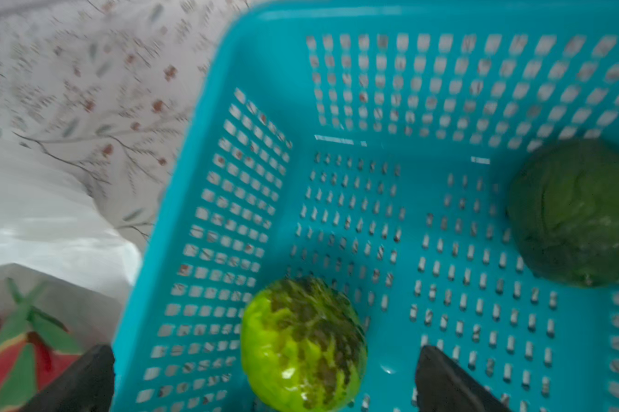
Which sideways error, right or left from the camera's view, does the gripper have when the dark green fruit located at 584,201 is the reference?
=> left
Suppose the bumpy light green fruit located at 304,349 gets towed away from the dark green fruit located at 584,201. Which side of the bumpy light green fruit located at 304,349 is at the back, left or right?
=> right
